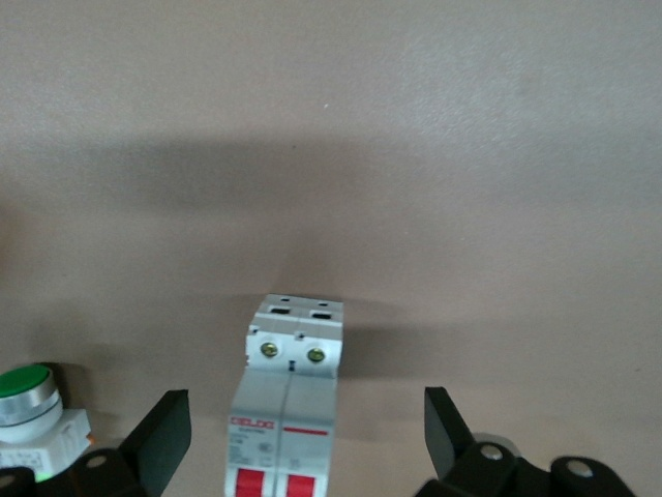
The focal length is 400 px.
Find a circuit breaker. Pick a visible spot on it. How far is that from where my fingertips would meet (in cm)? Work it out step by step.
Where the fingertips would meet: at (307, 396), depth ≈ 16.4 cm
Circuit breaker: at (288, 404), depth ≈ 14.6 cm
Ahead = object depth - fingertip depth = 14.6 - 16.4 = -1.8 cm
Right of the fingertips ≈ -0.6 cm
Down from the fingertips ≈ -0.3 cm
Distance = √(ahead² + right² + down²) = √((-1.8)² + (-0.6)² + (-0.3)²) = 1.9 cm
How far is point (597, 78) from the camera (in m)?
0.161
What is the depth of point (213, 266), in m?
0.191
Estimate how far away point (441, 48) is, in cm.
16.1
